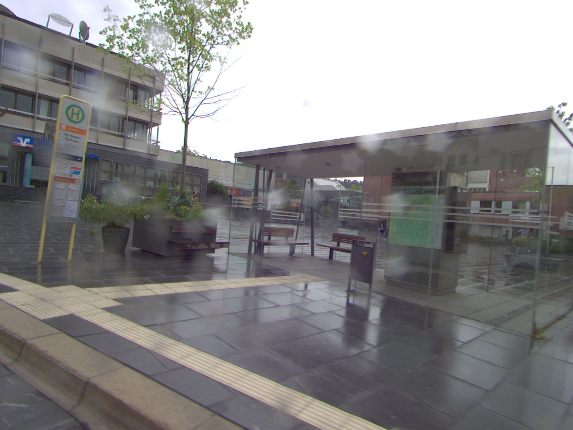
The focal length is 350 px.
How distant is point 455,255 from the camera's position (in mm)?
7114

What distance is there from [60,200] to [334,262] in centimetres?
696

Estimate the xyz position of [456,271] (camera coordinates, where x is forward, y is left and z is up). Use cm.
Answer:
(720, -353, -112)

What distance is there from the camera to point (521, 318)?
5560mm

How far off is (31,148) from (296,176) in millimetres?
27595

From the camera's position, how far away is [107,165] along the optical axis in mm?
32458

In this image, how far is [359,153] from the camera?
7375 millimetres

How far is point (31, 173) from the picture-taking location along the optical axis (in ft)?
96.8

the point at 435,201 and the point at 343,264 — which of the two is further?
the point at 343,264

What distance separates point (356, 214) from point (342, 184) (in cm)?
114

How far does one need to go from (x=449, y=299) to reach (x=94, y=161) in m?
32.8

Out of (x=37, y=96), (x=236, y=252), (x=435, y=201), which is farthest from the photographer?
(x=37, y=96)

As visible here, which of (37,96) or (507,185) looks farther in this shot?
(507,185)

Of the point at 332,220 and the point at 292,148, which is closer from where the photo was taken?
the point at 292,148

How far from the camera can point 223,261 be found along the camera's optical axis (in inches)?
344

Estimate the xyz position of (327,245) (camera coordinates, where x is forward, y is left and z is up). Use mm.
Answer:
(10698, -1273, -915)

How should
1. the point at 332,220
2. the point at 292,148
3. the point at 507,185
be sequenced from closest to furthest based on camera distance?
the point at 292,148 → the point at 332,220 → the point at 507,185

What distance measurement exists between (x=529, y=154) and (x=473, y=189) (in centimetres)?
6118

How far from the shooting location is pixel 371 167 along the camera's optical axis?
803 centimetres

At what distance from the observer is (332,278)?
776 cm

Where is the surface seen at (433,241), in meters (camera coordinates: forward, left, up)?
(6.94, -2.93, -0.51)

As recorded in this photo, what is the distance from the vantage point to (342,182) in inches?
446

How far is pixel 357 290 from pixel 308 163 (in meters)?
3.49
